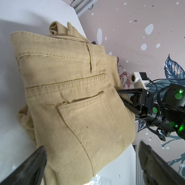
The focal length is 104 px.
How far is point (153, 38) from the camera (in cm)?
40.9
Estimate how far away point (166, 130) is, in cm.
28.5
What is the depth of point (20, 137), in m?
0.137
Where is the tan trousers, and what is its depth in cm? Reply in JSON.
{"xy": [73, 102], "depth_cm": 15.0}
